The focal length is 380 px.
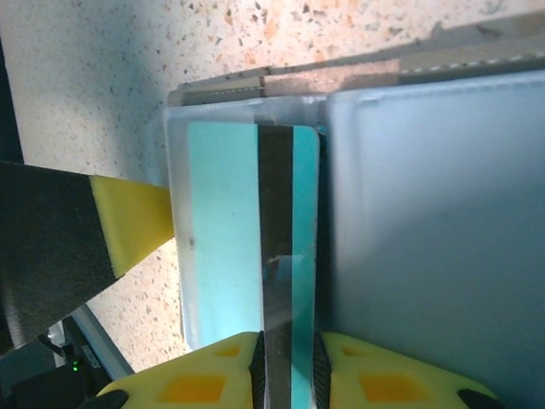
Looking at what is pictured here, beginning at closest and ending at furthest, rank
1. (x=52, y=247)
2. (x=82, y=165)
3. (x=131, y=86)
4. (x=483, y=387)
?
(x=483, y=387) < (x=52, y=247) < (x=131, y=86) < (x=82, y=165)

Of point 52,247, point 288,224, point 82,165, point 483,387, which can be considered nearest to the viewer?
point 483,387

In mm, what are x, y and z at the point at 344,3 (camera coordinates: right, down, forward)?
(16, -44, 81)

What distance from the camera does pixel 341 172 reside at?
2.99 inches

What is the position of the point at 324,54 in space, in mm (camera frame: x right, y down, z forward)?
(12, -35, 87)

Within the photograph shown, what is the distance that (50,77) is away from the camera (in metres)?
0.309

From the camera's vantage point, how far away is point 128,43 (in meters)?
0.174

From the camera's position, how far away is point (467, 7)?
6.2cm

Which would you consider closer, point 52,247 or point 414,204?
point 414,204

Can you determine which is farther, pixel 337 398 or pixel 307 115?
pixel 307 115

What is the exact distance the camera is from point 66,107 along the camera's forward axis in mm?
285

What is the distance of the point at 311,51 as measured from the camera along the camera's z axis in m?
0.090

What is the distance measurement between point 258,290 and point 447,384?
0.050 m

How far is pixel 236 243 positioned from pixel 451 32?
0.070 meters

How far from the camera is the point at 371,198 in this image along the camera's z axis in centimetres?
7.1

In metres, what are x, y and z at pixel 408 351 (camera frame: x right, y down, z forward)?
(0.026, 0.029, 0.071)

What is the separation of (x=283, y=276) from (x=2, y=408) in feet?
1.161

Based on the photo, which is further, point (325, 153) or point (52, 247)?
point (52, 247)

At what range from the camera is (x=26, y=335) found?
0.377ft

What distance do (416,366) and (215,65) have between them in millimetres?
104

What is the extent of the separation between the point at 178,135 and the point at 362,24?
0.217 feet

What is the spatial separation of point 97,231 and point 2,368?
329mm

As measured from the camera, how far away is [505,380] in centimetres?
6.0
